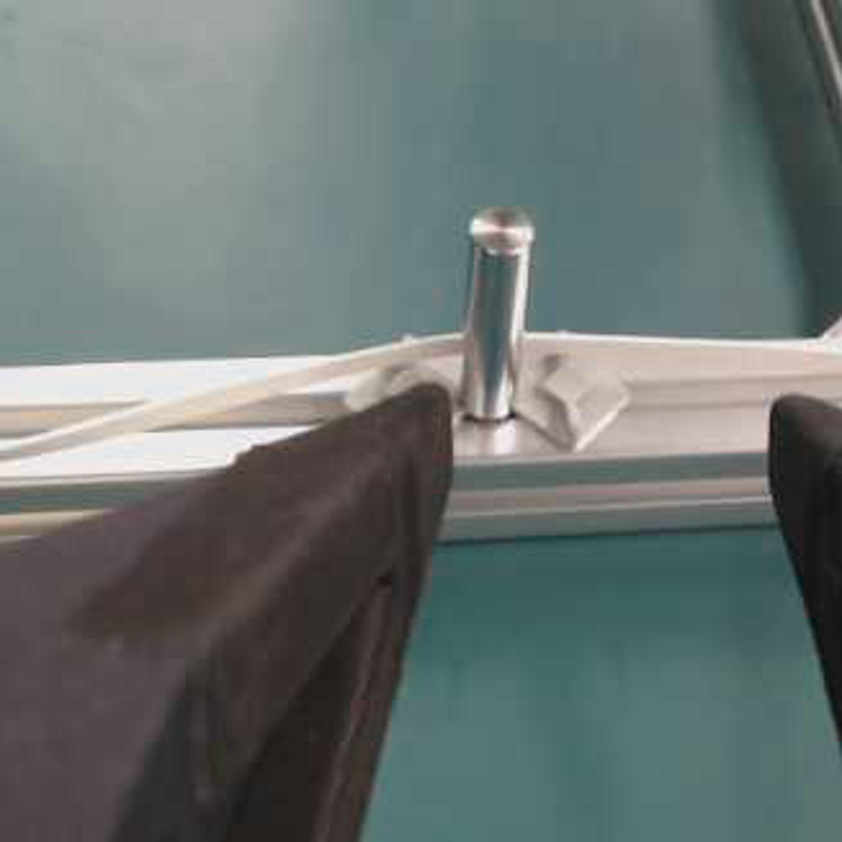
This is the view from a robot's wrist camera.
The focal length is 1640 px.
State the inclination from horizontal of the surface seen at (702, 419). approximately 11 deg
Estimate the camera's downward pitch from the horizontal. approximately 52 deg
